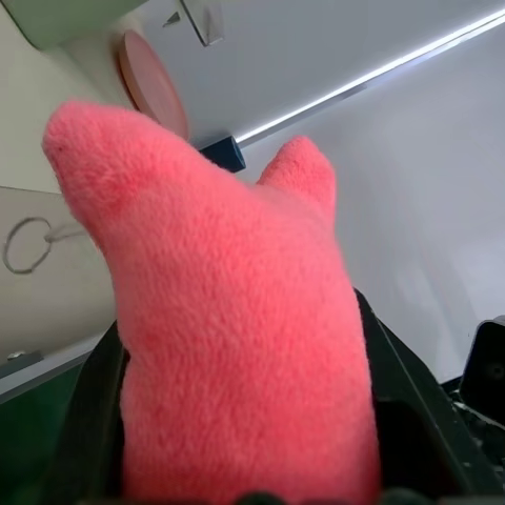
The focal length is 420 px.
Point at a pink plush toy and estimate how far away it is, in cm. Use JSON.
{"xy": [245, 397], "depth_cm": 5.6}
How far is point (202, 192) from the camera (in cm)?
6.4
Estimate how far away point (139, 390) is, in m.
0.061
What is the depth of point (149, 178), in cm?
6.4
